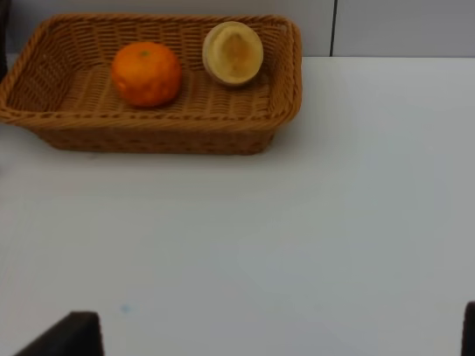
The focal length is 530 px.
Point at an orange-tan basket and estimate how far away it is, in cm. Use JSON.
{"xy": [161, 135], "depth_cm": 56.2}
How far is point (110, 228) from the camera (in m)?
0.516
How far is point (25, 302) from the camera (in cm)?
45.6
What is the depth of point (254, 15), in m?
0.690
